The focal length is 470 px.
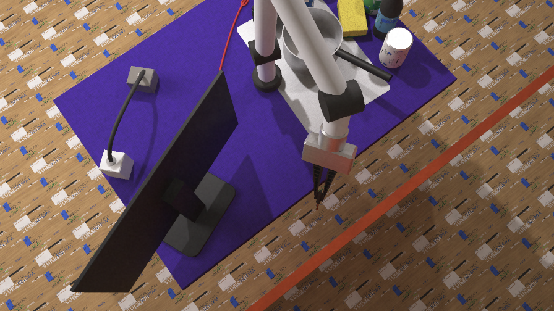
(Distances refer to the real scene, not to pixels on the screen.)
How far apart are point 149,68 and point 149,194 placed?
531mm

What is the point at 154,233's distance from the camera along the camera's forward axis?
1084mm

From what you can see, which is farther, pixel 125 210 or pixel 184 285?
pixel 184 285

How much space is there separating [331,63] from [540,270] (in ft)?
5.12

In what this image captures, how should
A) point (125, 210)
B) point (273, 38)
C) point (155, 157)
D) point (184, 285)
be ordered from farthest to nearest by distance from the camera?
point (155, 157), point (184, 285), point (273, 38), point (125, 210)

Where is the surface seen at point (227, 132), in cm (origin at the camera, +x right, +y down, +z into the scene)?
(-12.5, -5.9, 120.0)

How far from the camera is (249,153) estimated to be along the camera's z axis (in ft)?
4.31

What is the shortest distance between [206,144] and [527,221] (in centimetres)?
151.1

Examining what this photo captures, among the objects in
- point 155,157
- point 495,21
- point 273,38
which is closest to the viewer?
point 273,38

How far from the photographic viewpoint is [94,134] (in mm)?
1337

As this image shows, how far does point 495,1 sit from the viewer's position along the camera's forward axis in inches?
88.66

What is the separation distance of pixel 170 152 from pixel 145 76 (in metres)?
0.49

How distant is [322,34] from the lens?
4.623 ft

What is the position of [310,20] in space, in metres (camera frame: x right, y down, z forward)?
(0.058, -0.235, 0.818)

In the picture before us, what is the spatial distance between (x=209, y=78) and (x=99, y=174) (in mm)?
932

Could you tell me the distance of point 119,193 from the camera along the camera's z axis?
128.8 centimetres

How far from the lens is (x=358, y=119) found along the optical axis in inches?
52.59

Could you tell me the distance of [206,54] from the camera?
4.601 ft

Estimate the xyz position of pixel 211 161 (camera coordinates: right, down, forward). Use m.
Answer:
(-0.167, 0.017, 1.205)

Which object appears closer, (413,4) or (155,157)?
(155,157)

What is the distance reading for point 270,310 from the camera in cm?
187.6

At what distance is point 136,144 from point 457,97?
1461 millimetres
